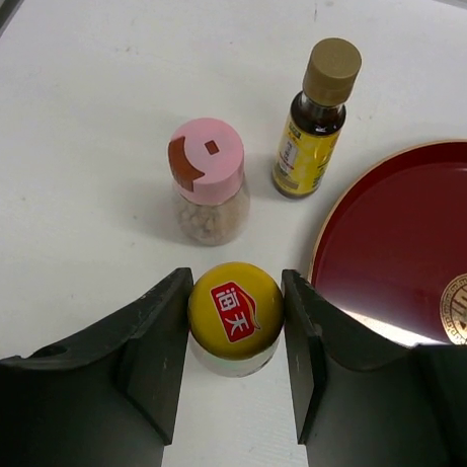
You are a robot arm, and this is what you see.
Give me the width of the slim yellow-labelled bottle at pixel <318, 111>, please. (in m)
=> 0.035m
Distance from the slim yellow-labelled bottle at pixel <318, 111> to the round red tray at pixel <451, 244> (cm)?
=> 18.5cm
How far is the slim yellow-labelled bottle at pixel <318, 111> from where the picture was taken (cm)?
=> 24.6cm
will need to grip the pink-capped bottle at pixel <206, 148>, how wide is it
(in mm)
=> 45mm
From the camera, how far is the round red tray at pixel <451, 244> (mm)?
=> 342mm
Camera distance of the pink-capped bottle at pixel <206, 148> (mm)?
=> 243mm
